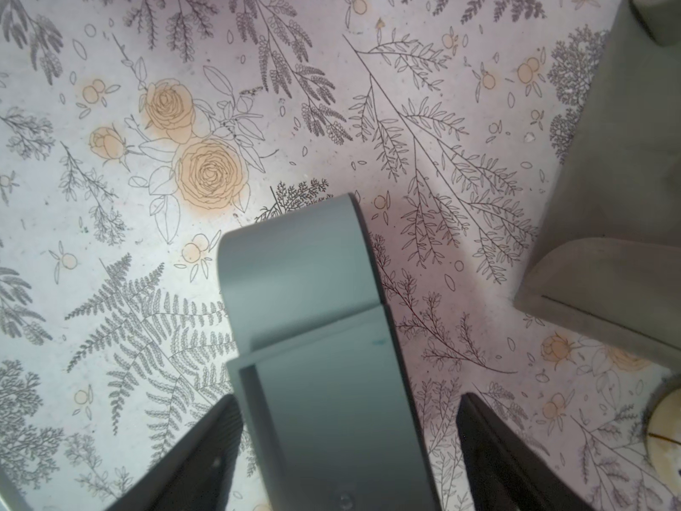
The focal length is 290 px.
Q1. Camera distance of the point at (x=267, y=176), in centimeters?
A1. 17.0 cm

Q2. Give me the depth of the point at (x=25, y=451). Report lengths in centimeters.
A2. 17.2 cm

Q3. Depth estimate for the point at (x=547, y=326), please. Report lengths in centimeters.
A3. 18.5 cm

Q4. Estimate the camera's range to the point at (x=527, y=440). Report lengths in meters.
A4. 0.188 m

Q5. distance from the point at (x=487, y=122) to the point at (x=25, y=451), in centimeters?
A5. 32.7 cm

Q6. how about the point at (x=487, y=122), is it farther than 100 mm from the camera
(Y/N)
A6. Y

